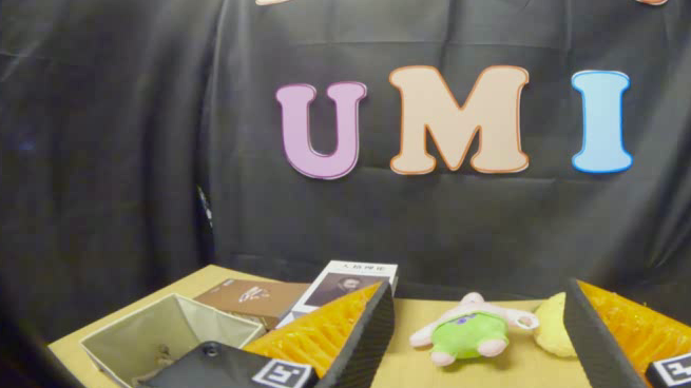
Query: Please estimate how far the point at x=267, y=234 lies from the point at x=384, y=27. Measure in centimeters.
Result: approx 81.6 cm
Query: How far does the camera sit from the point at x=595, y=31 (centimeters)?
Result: About 65.1 cm.
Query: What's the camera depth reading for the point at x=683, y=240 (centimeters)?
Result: It's about 62.7 cm away.
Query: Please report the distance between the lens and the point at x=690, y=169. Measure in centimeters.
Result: Estimated at 59.0 cm.
